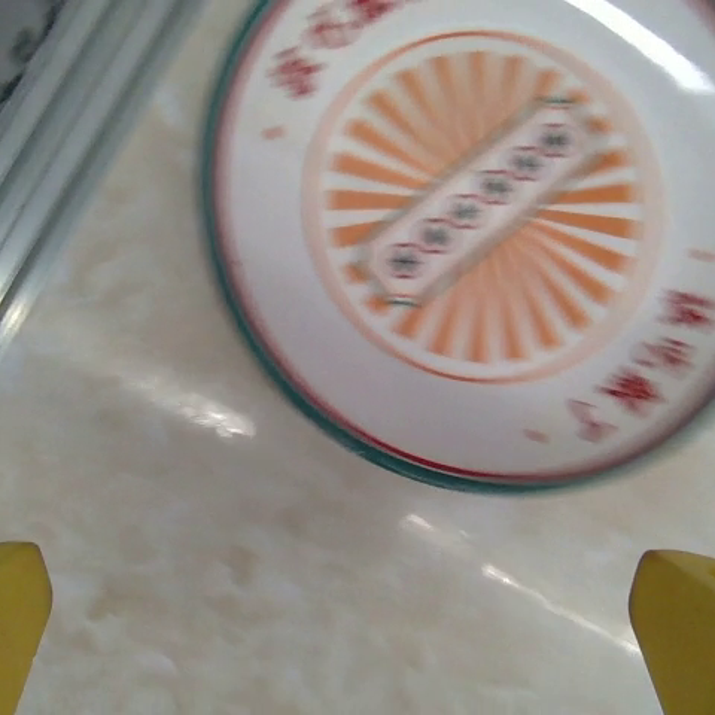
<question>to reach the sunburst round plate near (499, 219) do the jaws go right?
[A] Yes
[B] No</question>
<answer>A</answer>
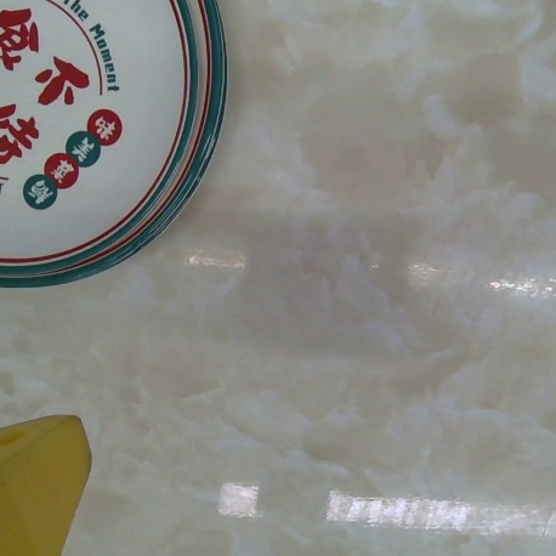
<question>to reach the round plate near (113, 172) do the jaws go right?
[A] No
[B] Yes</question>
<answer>A</answer>
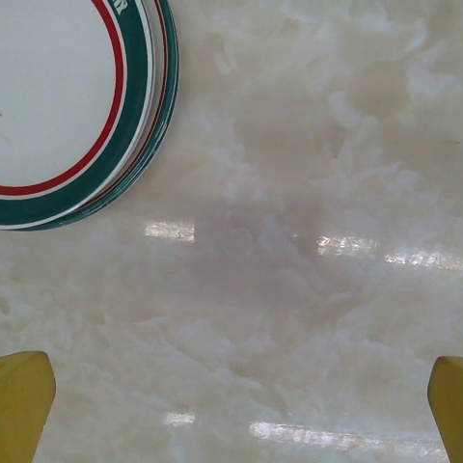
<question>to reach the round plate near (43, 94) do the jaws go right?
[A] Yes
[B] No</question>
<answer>B</answer>
